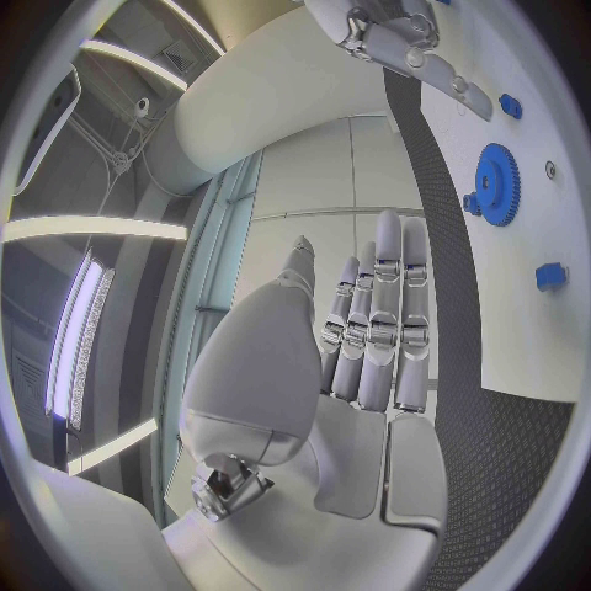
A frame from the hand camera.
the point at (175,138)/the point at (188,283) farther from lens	point at (188,283)
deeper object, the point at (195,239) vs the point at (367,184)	point at (195,239)
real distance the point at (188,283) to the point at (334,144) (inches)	76.4
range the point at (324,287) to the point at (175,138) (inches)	61.3
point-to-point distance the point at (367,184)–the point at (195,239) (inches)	74.5
